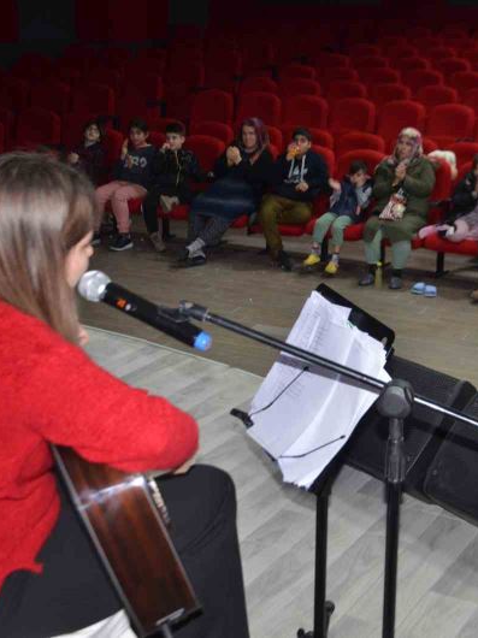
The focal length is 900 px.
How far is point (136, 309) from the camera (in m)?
1.553
